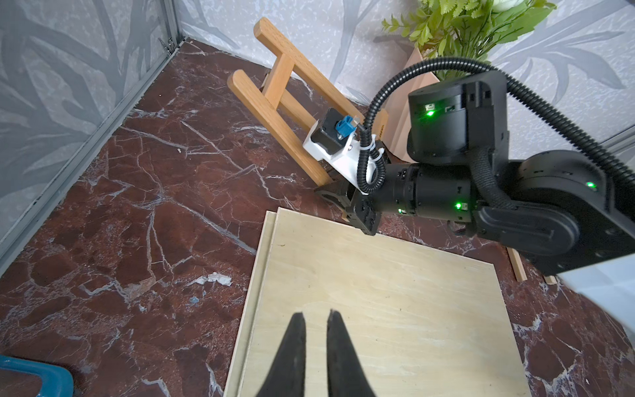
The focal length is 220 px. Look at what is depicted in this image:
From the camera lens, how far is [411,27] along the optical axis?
386 mm

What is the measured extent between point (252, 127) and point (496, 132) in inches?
15.30

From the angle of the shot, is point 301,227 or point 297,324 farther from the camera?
point 301,227

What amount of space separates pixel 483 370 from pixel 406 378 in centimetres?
14.6

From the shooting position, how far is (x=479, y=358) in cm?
36.5

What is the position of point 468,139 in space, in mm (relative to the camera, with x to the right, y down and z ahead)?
(129, -46, 188)

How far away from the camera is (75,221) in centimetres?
28.5

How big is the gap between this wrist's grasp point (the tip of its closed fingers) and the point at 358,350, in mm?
276

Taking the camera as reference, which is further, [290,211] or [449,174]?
[290,211]

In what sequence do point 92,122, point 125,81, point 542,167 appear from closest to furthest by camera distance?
point 542,167 < point 92,122 < point 125,81

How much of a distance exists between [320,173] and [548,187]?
0.746ft

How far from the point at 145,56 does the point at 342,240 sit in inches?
21.49

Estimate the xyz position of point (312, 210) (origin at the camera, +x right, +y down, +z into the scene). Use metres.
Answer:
(-0.006, 0.023, 0.404)

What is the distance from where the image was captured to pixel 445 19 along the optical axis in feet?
1.05

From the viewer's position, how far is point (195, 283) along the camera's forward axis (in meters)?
0.30

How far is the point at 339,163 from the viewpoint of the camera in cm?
23.9

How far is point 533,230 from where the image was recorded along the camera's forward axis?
0.16 metres

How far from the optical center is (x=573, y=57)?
496 millimetres

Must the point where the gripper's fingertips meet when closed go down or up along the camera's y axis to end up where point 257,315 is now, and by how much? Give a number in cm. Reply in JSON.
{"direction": "down", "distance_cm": 9.7}

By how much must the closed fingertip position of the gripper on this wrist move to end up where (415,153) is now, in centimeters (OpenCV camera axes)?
(9.8, -9.1, 12.4)

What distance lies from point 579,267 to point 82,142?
63.7 centimetres

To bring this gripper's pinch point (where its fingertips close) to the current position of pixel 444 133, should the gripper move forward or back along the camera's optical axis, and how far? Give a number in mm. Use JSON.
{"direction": "forward", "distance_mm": 98}

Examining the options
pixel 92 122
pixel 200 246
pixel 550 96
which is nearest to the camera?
pixel 200 246

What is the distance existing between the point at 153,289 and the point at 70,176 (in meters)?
0.24

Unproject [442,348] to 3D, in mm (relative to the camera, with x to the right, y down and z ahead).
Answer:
(200, 225, 353)

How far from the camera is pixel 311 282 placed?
335 millimetres

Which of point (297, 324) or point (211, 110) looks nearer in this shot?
point (297, 324)
